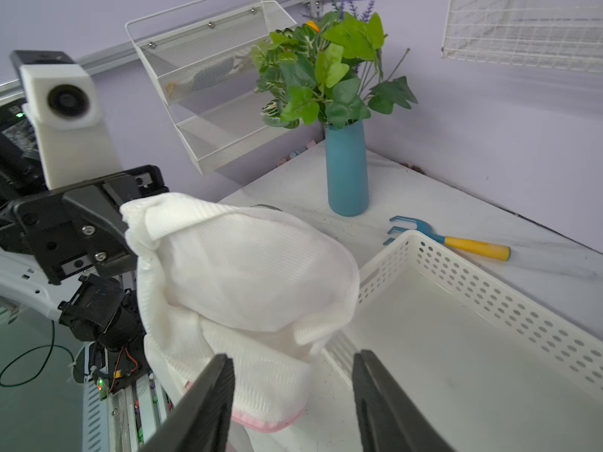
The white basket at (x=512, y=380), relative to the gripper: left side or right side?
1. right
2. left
1
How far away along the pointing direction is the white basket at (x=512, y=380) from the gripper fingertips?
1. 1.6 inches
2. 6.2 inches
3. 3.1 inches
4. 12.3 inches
2
